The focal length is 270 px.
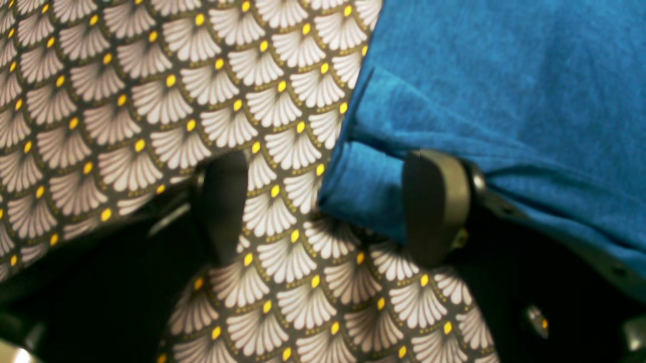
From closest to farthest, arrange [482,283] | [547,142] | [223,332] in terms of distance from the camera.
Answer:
[482,283], [223,332], [547,142]

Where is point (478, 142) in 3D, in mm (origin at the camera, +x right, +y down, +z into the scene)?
(89, -25, 163)

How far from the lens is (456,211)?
7.6cm

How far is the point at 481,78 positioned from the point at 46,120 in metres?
0.25

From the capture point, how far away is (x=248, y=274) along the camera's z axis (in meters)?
0.15

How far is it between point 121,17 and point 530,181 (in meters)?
0.26

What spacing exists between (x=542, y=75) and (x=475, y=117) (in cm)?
5.5

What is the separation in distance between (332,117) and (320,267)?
0.283 feet

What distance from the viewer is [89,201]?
0.14 m

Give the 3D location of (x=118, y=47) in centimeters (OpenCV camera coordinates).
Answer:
(-12.1, -7.9, 15.6)

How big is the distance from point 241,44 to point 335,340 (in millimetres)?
177

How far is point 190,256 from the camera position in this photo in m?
0.08

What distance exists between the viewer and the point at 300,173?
157 mm

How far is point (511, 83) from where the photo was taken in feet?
0.56

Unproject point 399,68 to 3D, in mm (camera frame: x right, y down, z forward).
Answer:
(44, -71, 167)

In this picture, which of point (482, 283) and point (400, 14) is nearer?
point (482, 283)

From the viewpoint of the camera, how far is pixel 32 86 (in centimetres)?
15.0

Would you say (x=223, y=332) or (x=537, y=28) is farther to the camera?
(x=537, y=28)

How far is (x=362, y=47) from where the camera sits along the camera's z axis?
0.552 ft

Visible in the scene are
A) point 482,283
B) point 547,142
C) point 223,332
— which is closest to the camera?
point 482,283

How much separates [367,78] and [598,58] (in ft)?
0.51

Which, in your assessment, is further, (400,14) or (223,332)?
(400,14)

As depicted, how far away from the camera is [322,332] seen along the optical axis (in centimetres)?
14.7
